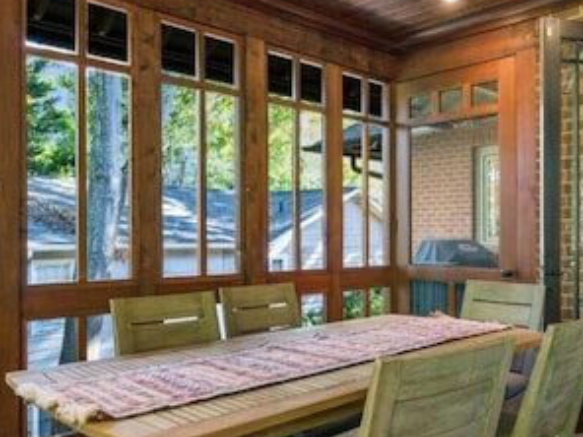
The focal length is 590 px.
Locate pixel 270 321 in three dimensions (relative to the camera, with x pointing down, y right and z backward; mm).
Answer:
(517, -88, -2948)

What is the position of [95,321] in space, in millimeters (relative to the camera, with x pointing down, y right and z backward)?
(552, -1013, -3276)

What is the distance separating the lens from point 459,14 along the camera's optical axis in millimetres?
4088

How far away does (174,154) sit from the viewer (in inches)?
140

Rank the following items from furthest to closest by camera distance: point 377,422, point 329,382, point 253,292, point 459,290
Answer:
point 459,290 > point 253,292 > point 329,382 > point 377,422

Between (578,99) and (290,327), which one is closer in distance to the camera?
(290,327)

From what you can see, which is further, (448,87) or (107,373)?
(448,87)

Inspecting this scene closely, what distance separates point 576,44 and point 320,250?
84.9 inches

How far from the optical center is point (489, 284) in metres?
3.11

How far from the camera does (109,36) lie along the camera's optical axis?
11.2ft

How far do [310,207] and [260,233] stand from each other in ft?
1.60

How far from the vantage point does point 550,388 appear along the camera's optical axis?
175 centimetres

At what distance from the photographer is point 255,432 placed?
1.56 meters

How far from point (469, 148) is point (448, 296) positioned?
1127 millimetres

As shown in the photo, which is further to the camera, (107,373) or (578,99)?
(578,99)

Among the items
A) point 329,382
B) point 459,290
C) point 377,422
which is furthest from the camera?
point 459,290

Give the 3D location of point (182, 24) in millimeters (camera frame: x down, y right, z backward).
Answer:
(-1139, -618, -3611)

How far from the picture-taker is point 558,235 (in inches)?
129

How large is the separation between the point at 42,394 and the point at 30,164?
5.58ft

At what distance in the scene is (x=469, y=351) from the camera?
4.68 feet

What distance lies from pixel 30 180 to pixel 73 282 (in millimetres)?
553

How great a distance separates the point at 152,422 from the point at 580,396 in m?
1.51

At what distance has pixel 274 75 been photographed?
162 inches
